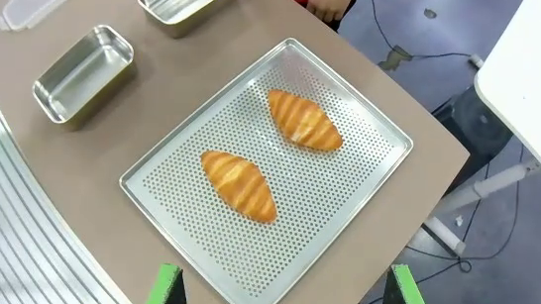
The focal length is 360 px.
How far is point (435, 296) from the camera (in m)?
1.44
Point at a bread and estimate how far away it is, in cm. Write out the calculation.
Position in the image: (236, 177)
Opposite edges: (219, 152), (264, 222)
Size in pixels = sqrt((264 - 219)**2 + (222 - 152)**2) = 83 px
Physical size ~ 12.5 cm
Distance from the camera = focal length * physical size / size in pixels = 360 * 12.5 / 83 = 54.2 cm
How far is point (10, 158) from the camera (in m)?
0.66
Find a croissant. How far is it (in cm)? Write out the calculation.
Position in the image: (301, 120)
Opposite edges: (271, 110), (340, 135)
Size in pixels = sqrt((340 - 271)**2 + (135 - 110)**2) = 73 px
Physical size ~ 12.0 cm
Distance from the camera = focal length * physical size / size in pixels = 360 * 12.0 / 73 = 59.2 cm
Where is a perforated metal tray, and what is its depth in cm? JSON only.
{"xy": [251, 260], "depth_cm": 53.2}
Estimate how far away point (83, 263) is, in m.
0.62
